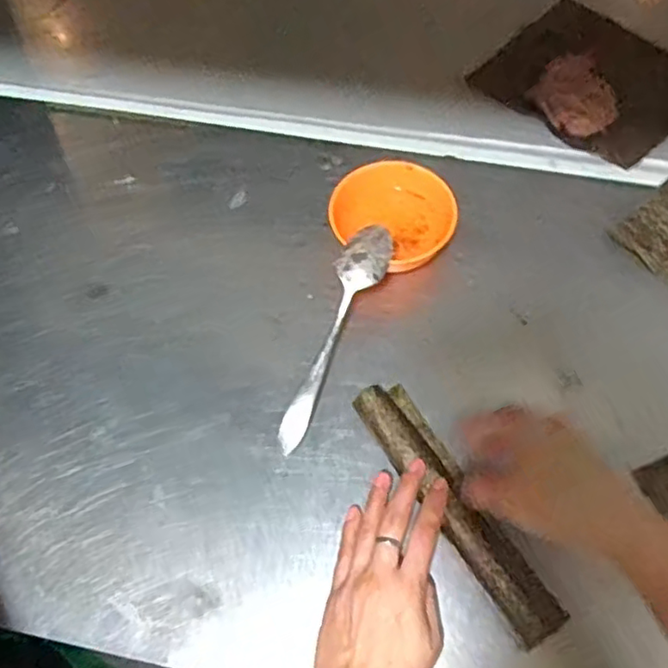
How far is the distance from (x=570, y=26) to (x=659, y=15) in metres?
0.101

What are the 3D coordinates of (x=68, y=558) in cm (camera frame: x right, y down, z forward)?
(-19.0, 16.0, 46.8)

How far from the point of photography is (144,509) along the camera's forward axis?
1.603 feet

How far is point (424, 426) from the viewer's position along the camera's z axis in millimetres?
510

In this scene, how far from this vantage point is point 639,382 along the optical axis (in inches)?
20.59

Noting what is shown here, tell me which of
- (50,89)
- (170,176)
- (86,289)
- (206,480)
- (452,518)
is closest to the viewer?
(452,518)

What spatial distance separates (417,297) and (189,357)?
0.202 meters

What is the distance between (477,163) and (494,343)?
19.6 centimetres

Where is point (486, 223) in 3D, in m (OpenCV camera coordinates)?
(0.140, -0.101, 0.599)

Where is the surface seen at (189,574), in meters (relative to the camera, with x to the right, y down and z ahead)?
(-0.103, 0.171, 0.467)

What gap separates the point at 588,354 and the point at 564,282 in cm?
6.9

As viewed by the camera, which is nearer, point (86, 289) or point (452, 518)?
point (452, 518)

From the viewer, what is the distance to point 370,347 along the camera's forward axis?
54.4 cm

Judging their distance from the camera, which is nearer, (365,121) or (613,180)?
(613,180)

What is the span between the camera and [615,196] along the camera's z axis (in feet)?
2.005

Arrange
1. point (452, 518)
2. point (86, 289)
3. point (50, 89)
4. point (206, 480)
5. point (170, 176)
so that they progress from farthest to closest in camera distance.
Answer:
point (50, 89), point (170, 176), point (86, 289), point (206, 480), point (452, 518)

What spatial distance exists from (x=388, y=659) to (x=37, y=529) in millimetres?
267

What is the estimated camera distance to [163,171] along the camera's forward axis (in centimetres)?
63.6

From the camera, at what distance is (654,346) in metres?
0.539

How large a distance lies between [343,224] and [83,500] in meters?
0.305

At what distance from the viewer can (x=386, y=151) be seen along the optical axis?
65.2 centimetres

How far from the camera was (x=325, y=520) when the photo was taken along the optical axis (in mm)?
481

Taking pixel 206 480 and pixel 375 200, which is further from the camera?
pixel 375 200
